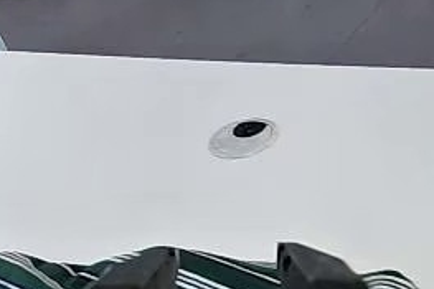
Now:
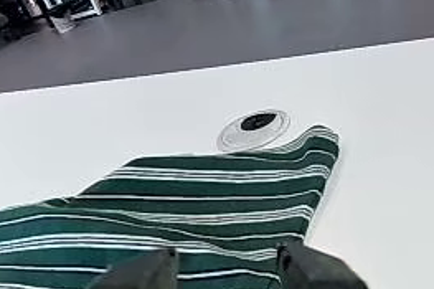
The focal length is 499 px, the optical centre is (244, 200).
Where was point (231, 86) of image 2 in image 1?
[232, 86]
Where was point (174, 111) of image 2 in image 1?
[174, 103]
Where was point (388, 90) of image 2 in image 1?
[373, 119]
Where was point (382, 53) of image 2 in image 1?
[376, 78]
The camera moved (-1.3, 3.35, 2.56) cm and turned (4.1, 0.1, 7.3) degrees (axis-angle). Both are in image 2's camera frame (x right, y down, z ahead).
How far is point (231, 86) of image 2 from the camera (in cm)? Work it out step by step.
Match in image 1: (232, 86)
Lens distortion: small
Corrected for the turn = (232, 86) rotated by (-4.1, -0.1, -7.3) degrees = (219, 125)
Disparity in y = 125 - 86 = 39 px
Pixels from centre = 125 - 200 = -75 px
Depth = (focal length * move down - pixels from centre * move ahead) / disparity = (499 * 3.35 - (-75) * 2.56) / 39 = (1671.65 - (-192)) / 39 = 1863.65 / 39 = 47.8 cm
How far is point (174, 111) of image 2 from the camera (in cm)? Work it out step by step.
Match in image 1: (174, 103)
Lens distortion: small
Corrected for the turn = (174, 103) rotated by (-4.1, -0.1, -7.3) degrees = (164, 149)
Disparity in y = 149 - 111 = 38 px
Pixels from centre = 149 - 200 = -51 px
Depth = (focal length * move down - pixels from centre * move ahead) / disparity = (499 * 3.35 - (-51) * 2.56) / 38 = (1671.65 - (-130.56)) / 38 = 1802.21 / 38 = 47.4 cm
